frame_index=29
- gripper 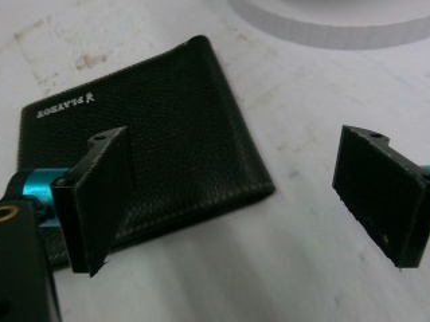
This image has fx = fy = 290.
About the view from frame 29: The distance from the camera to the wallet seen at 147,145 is 13.5 cm.
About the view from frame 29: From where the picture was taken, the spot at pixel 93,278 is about 12.4 cm away.
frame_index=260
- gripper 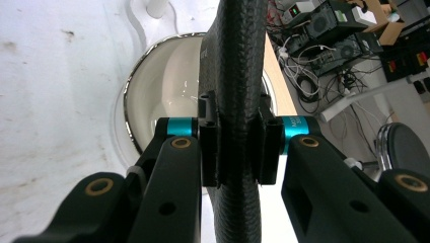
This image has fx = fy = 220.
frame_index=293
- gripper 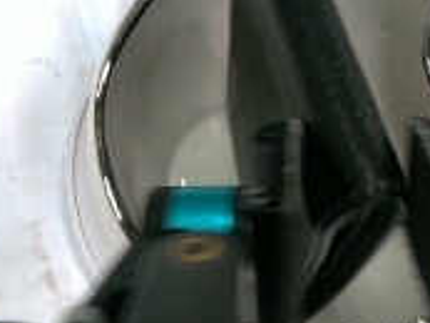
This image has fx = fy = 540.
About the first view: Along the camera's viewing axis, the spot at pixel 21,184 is 7.9 cm out.
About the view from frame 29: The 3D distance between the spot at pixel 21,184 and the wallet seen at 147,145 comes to 6.1 cm.
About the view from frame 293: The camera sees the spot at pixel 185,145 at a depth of 22.4 cm.
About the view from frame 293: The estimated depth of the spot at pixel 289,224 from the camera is 8.3 cm.
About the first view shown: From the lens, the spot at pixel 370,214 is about 8.6 cm away.
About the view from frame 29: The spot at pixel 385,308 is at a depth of 10.5 cm.
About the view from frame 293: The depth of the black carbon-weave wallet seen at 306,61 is 10.5 cm.
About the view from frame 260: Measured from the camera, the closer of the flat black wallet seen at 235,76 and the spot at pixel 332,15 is the flat black wallet seen at 235,76.
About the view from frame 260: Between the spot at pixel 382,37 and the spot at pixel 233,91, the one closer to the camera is the spot at pixel 233,91.
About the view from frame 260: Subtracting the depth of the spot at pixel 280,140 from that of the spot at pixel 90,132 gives 12.6 cm.
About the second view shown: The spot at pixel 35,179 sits 18.2 cm from the camera.
